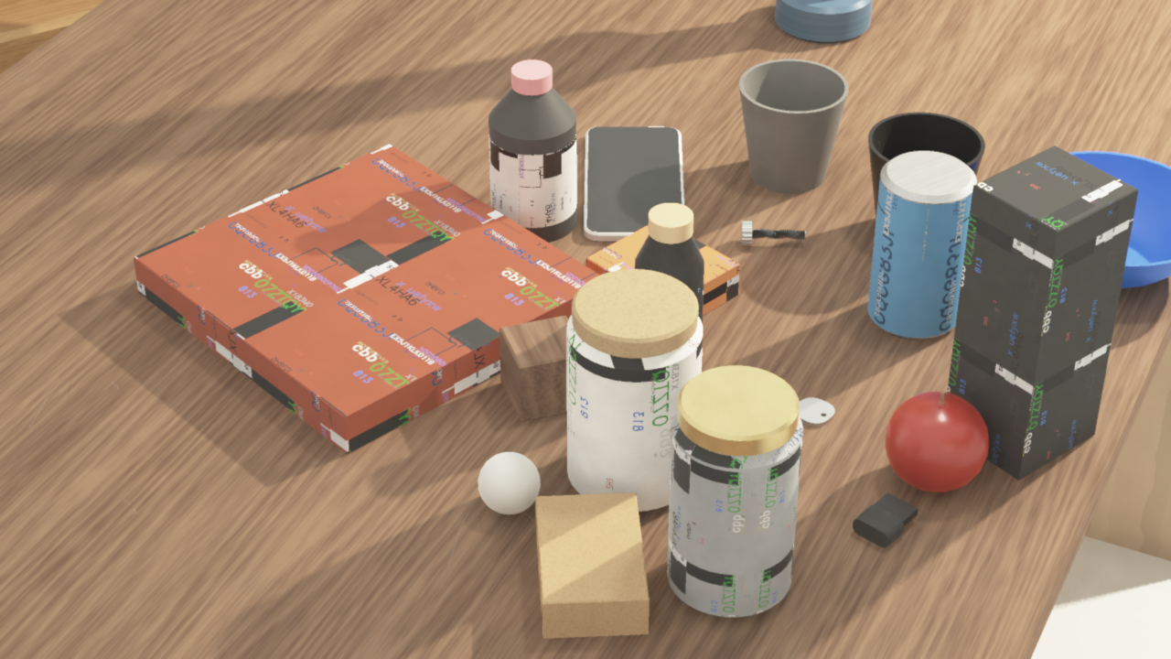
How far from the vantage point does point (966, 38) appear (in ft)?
6.227

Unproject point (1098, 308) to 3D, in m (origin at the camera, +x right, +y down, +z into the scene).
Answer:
(0.326, -0.013, 1.369)

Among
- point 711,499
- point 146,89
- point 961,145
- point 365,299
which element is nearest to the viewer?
point 711,499

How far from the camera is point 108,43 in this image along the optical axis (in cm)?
188.9

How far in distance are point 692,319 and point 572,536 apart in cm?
15.2

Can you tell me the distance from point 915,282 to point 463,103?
18.76 inches

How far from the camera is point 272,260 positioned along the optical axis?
5.109 ft

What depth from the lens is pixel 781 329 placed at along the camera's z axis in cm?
154.5

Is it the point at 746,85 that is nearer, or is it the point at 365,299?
the point at 365,299

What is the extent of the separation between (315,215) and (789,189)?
372 millimetres

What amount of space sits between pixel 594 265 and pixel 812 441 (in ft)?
0.741

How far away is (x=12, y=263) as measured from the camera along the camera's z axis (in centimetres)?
161.2

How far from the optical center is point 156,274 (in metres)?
1.543

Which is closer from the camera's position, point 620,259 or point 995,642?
point 995,642

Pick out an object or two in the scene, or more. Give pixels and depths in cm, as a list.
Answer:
- box [361, 292]: 152.5 cm
- can [919, 244]: 148.2 cm

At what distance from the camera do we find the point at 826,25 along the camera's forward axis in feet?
6.153

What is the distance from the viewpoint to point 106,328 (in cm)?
154.5

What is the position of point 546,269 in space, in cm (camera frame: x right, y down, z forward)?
(-2.8, -4.3, 154.8)
